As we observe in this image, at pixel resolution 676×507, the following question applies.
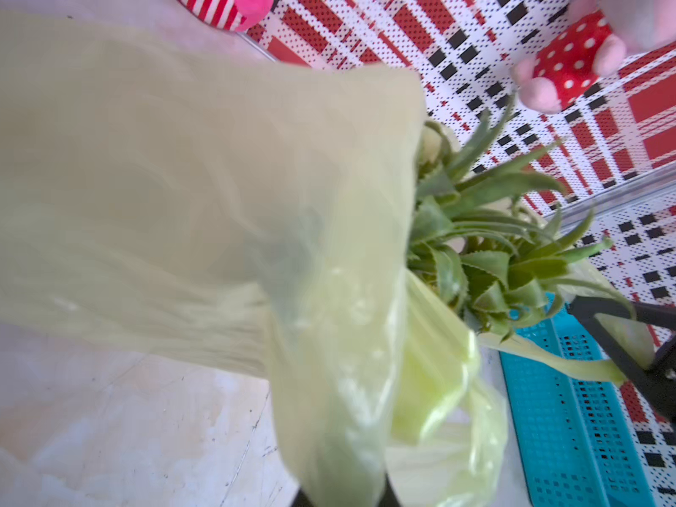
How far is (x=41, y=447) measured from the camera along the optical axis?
0.509ft

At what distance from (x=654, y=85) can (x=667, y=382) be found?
0.491m

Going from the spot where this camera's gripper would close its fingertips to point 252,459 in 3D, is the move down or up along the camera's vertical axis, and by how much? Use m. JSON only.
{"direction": "down", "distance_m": 0.095}

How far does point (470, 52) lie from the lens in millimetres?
417

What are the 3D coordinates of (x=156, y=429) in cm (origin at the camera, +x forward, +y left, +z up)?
(18.7, 11.7, -10.7)

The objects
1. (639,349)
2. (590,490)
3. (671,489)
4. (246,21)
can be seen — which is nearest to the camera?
(639,349)

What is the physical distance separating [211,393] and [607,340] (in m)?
0.297

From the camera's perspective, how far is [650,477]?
482mm

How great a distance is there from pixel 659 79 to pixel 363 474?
0.671 metres

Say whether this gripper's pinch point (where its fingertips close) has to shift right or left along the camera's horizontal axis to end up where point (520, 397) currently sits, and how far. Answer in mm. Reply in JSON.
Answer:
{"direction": "right", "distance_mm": 300}

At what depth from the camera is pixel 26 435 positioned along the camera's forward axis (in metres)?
0.153

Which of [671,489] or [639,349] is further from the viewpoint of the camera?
[671,489]

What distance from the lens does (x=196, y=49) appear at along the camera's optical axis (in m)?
0.309

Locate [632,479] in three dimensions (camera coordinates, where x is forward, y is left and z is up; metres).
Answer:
(0.487, -0.511, -0.368)

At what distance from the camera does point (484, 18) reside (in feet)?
1.244

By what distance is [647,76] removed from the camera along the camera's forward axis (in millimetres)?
419

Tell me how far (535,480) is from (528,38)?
60.3 centimetres

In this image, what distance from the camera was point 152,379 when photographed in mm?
194

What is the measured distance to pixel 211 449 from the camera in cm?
20.2

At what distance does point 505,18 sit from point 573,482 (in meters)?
0.594

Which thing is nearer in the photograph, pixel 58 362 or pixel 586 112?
pixel 58 362

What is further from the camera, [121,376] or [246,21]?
[246,21]

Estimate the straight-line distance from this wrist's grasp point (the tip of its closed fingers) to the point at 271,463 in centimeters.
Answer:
17.1

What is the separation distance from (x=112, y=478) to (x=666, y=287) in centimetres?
83.8

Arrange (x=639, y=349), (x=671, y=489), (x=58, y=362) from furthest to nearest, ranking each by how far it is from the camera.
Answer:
(x=671, y=489)
(x=639, y=349)
(x=58, y=362)

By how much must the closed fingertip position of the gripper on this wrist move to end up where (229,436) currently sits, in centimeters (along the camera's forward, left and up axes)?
(11.5, 8.1, -7.6)

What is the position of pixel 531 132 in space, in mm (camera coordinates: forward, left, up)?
(522, -361, 212)
